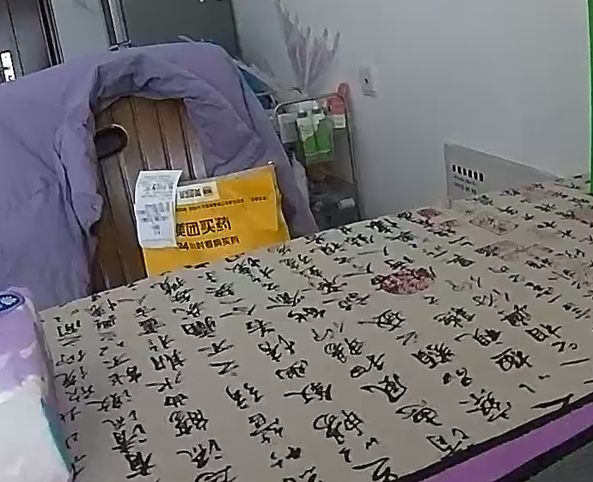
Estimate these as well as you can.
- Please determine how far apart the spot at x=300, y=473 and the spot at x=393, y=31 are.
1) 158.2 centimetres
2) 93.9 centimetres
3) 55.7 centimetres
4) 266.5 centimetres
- 1)
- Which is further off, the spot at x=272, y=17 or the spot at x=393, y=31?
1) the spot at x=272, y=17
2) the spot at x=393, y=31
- 1)
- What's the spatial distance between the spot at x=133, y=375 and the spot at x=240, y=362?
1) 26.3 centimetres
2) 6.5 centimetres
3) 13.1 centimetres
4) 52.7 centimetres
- 2)
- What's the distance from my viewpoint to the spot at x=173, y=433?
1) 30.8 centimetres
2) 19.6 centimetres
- 1)
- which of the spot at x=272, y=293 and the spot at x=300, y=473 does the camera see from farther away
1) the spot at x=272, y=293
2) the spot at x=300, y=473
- 1)
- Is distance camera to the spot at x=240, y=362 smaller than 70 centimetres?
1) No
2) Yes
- 2)
